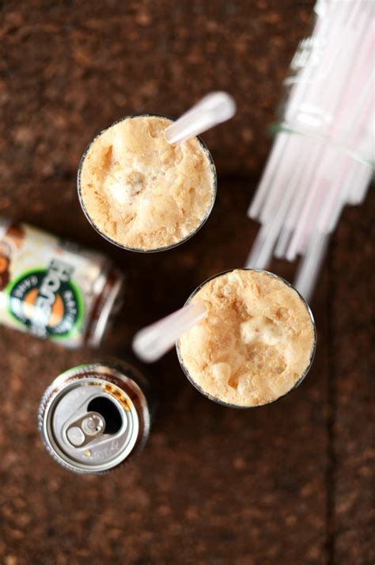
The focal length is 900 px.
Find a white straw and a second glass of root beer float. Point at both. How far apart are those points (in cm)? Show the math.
White straw: pixel (167, 331), depth ~ 46.5 cm
Second glass of root beer float: pixel (238, 338), depth ~ 51.2 cm
Difference across the image ~ 4.0 cm
Depth difference = 51.2 - 46.5 = 4.7 cm
Distance = sqrt(difference across the image**2 + depth difference**2) = sqrt(4.0**2 + 4.7**2) = 6.2 cm
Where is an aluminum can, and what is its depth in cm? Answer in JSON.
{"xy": [96, 416], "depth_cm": 53.7}
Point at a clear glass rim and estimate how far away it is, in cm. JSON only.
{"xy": [299, 379], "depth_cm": 51.4}
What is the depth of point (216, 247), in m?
0.63
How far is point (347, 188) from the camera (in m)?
0.60
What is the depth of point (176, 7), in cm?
63.1
